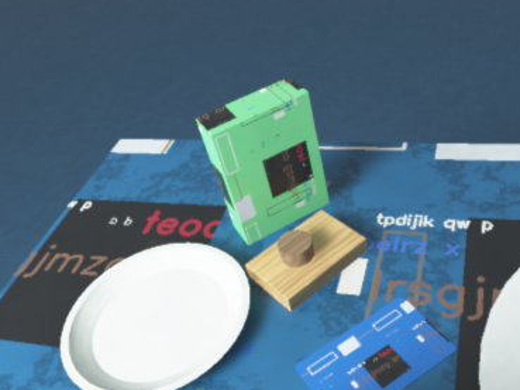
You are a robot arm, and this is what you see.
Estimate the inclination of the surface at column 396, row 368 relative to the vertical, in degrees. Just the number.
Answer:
90
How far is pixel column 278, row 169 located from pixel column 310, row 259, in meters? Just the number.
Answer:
0.07
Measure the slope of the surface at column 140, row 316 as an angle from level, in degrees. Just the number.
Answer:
0
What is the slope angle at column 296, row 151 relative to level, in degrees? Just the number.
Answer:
90
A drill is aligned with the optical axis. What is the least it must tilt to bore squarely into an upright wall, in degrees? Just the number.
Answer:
39
